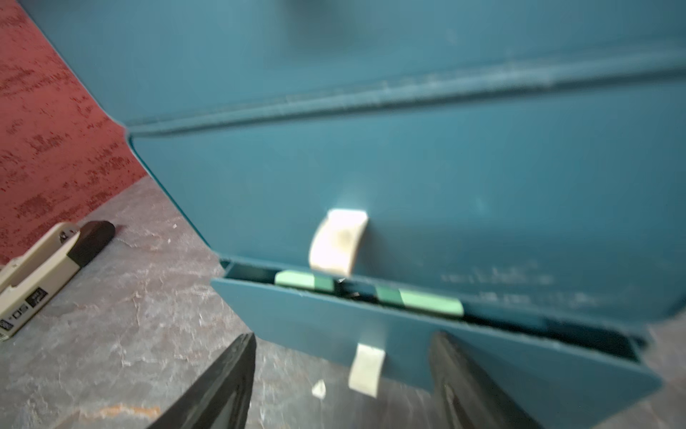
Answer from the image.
To land the fingertips on the bottom drawer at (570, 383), translate the gripper 8 centimeters right, 0 centimeters down and 1 centimeter back.
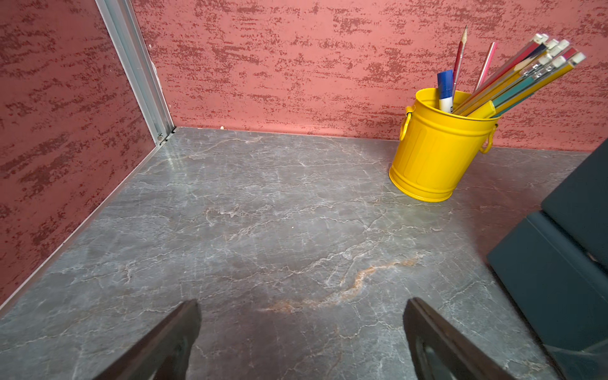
To land the fingertips on the yellow pen cup at (442, 139), translate the gripper 16 centimeters right, 2 centimeters up and 18 centimeters forward.
